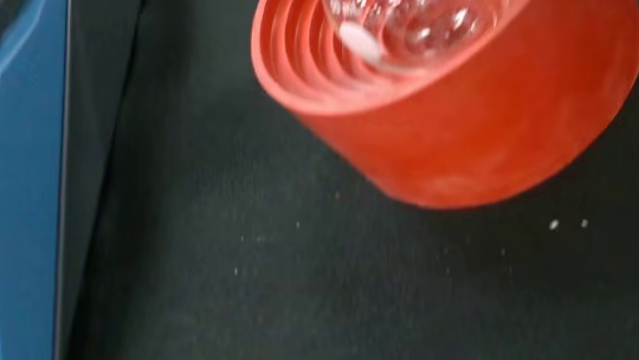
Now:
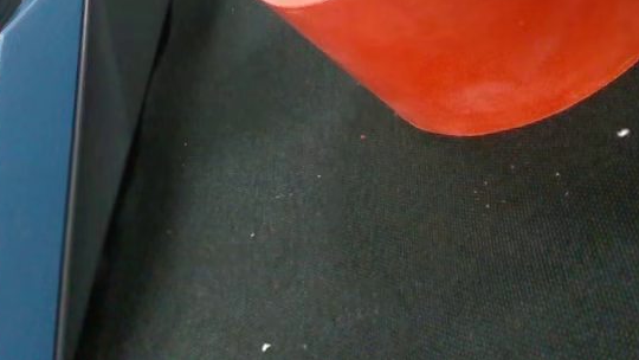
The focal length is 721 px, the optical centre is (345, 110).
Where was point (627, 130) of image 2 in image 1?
[557, 223]
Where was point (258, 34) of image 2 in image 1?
[231, 79]
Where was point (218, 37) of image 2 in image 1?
[189, 73]
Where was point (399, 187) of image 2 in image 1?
[371, 245]
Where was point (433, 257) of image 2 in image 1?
[402, 309]
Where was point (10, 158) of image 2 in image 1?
[9, 192]
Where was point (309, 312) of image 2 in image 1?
[294, 346]
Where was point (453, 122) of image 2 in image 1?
[420, 198]
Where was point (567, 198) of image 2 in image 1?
[510, 271]
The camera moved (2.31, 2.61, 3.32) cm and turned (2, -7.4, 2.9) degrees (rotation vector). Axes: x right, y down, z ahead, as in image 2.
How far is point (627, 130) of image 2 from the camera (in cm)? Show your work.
Match in image 1: (557, 223)
Lens distortion: small
Corrected for the turn = (557, 223) rotated by (-2, 7.4, -2.9) degrees = (671, 241)
Parallax in y = 241 - 130 = 111 px
Pixels from centre = 241 - 110 = 131 px
Depth = (focal length * move down - pixels from centre * move ahead) / parallax = (721 * 2.61 - 131 * 3.32) / 111 = (1881.81 - 434.92) / 111 = 1446.89 / 111 = 13.0 cm
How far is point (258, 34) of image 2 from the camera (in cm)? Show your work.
Match in image 1: (231, 79)
Lens distortion: small
Corrected for the turn = (231, 79) rotated by (-2, 7.4, -2.9) degrees = (324, 108)
Parallax in y = 108 - 34 = 74 px
Pixels from centre = 108 - 110 = -2 px
Depth = (focal length * move down - pixels from centre * move ahead) / parallax = (721 * 2.61 - (-2) * 3.32) / 74 = (1881.81 - (-6.64)) / 74 = 1888.45 / 74 = 25.5 cm
